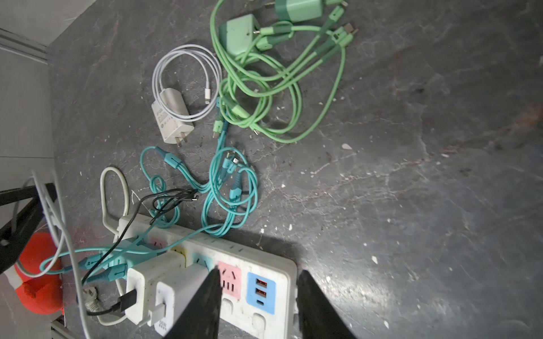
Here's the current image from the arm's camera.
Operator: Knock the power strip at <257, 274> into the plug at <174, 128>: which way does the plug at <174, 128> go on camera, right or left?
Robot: left
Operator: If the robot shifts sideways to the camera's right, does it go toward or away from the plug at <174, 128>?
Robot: away from
